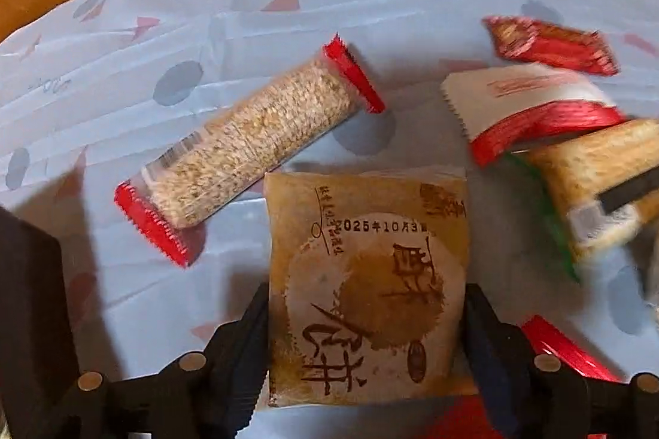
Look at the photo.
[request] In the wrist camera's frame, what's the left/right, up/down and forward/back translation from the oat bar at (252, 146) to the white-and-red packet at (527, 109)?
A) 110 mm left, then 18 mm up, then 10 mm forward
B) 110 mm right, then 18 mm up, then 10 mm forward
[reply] B
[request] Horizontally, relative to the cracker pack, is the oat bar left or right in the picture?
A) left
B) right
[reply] A
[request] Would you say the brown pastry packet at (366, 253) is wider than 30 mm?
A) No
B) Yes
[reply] B
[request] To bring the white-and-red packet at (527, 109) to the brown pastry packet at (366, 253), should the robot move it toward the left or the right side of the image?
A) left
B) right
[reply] A
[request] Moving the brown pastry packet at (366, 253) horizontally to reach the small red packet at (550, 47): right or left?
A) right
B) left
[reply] A
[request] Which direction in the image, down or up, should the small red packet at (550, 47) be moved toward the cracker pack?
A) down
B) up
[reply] A
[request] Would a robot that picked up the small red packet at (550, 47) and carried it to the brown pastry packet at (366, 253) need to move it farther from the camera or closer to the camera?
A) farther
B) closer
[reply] B
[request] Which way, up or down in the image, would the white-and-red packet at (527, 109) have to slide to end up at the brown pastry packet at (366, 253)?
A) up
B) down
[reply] B
